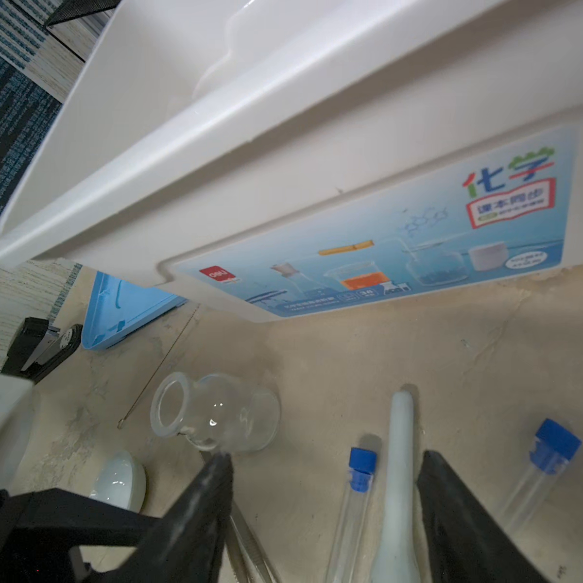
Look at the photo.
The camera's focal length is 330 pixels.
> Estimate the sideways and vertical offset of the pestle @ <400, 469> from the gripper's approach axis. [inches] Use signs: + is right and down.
[+1.7, +3.2]
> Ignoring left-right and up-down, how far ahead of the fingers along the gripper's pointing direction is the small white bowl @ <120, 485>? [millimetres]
124
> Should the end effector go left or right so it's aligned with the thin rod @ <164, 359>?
left
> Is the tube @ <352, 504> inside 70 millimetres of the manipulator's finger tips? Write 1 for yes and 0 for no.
0
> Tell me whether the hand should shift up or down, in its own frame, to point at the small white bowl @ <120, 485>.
down
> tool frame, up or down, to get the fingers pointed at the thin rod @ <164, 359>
down
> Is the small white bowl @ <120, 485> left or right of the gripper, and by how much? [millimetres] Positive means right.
-178
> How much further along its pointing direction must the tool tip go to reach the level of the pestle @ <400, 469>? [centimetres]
6.0
